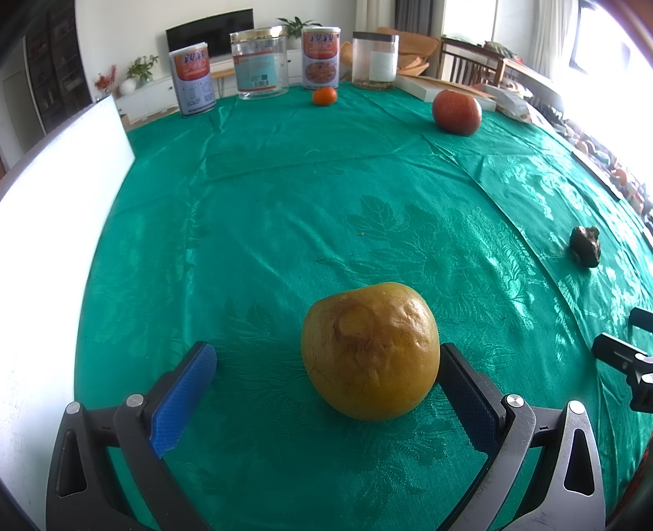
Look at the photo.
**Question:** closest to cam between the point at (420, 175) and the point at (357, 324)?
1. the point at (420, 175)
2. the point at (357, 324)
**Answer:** 2

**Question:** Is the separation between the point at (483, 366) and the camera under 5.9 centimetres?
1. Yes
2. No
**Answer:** 2

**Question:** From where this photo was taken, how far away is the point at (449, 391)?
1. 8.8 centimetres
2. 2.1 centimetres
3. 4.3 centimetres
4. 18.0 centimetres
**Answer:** 1

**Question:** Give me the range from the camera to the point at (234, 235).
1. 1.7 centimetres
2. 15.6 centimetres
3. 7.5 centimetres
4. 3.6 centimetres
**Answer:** 2

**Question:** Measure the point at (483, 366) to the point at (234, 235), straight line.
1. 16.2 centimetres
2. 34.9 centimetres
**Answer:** 1

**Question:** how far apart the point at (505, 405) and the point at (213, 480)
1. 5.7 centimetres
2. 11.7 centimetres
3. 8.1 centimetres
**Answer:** 2

